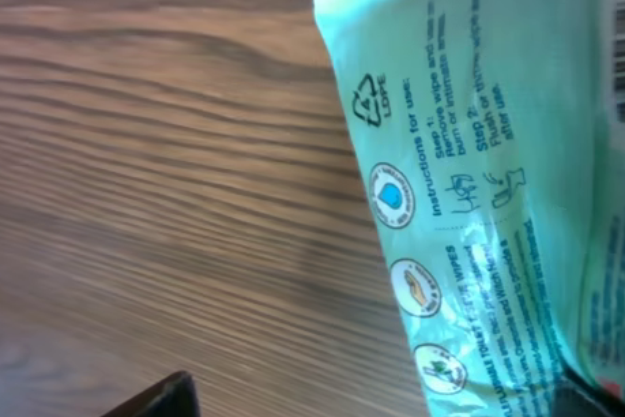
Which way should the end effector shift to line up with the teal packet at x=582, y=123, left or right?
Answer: right
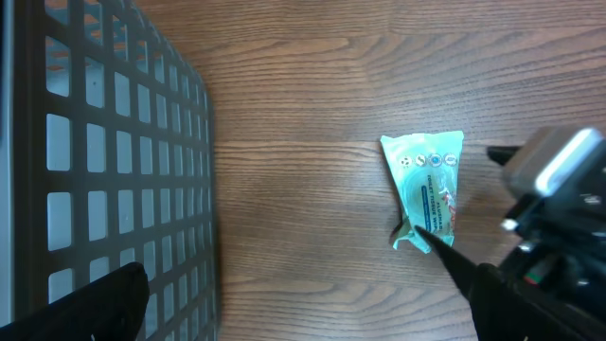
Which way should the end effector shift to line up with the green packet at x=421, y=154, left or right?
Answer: right
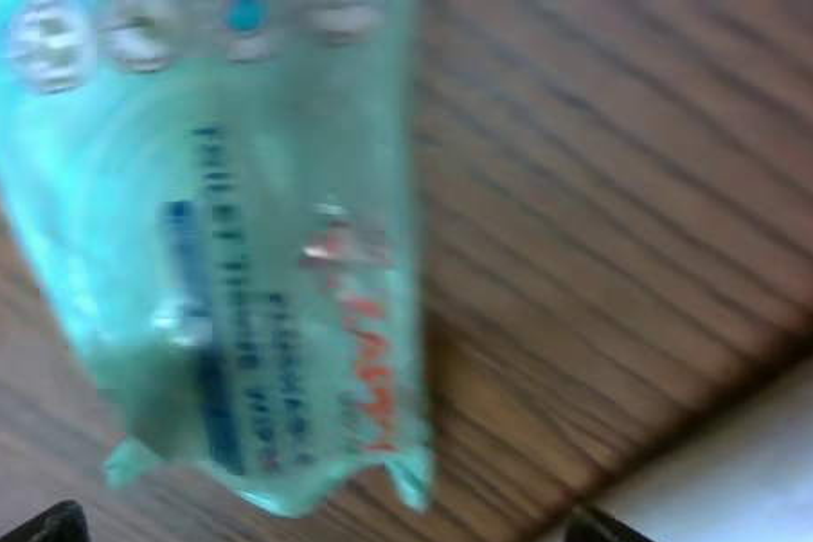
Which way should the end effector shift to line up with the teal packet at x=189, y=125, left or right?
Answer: left
